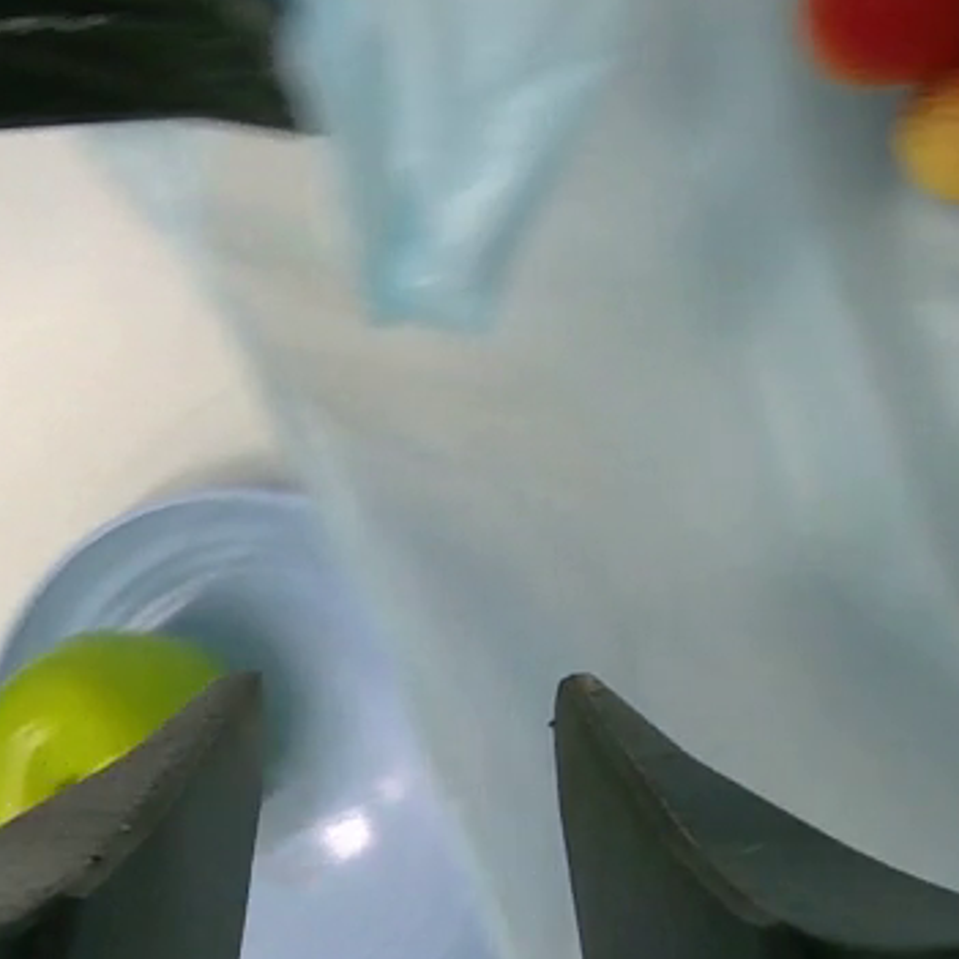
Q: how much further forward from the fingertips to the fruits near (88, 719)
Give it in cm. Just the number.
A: 6
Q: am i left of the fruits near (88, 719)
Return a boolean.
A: false
